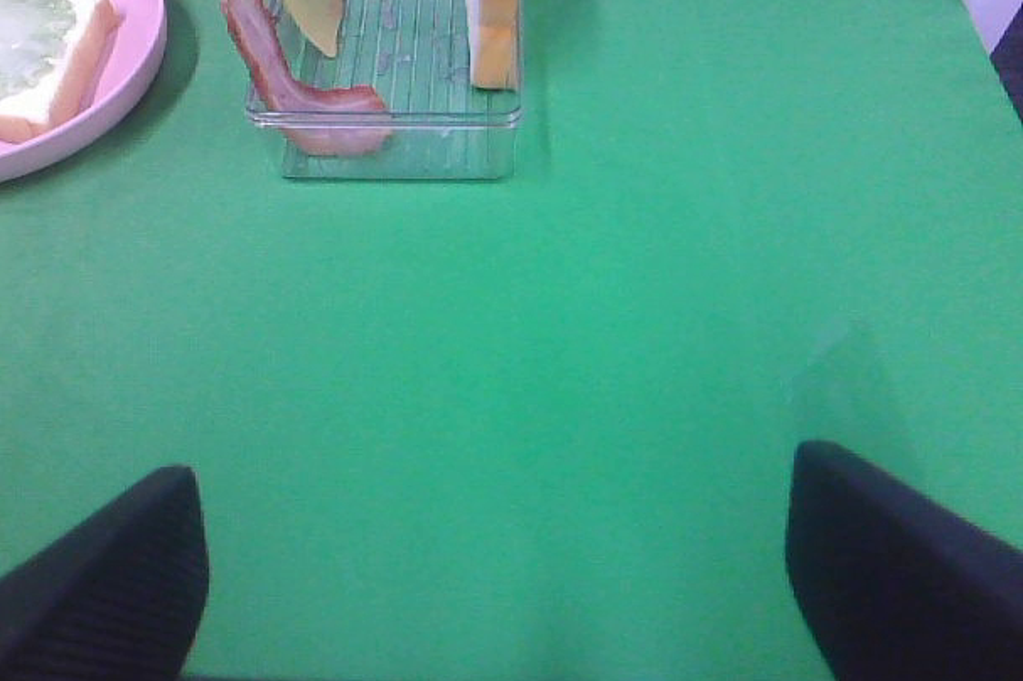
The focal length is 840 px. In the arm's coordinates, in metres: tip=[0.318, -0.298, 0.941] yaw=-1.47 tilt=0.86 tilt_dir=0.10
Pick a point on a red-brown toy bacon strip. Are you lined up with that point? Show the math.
Red-brown toy bacon strip: at (253, 32)
Going straight down, the gripper lands at: (470, 660)
Offset right in the image ≈ -0.103 m
Offset up in the image ≈ 0.272 m
Image right, in the arm's axes = (cos(yaw), sin(yaw)) = (cos(-1.47), sin(-1.47)) = (0.101, -0.995)
Image up, in the arm's axes = (-sin(yaw), cos(yaw)) = (0.995, 0.101)
Move = offset right · image right + offset up · image up = -0.103 · (0.101, -0.995) + 0.272 · (0.995, 0.101) = (0.260, 0.130) m
New position = tip + move = (0.318, -0.298) + (0.260, 0.130) = (0.578, -0.168) m
Length of the move = √(0.260² + 0.130²) = 0.291 m
Lined up (within 0.02 m)? 0.291 ≥ 0.02, so no
